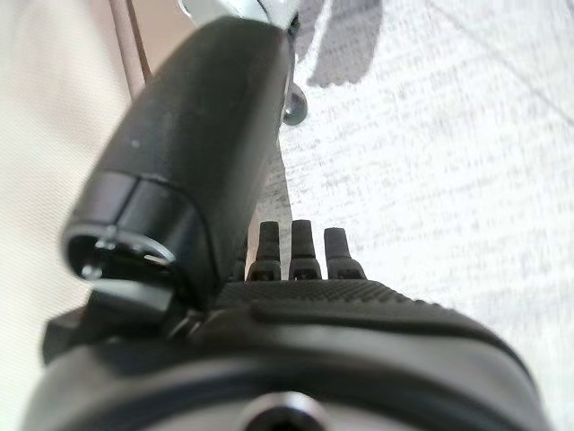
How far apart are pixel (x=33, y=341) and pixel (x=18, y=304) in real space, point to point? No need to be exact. Around 0.03 m.
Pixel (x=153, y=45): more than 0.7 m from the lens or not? no
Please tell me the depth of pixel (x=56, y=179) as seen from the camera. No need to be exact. Its depth is about 0.23 m.
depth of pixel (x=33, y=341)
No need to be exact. It's roughly 0.23 m from the lens.
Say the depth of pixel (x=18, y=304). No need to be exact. About 0.22 m.
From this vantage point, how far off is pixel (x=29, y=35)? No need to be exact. About 0.23 m from the camera.
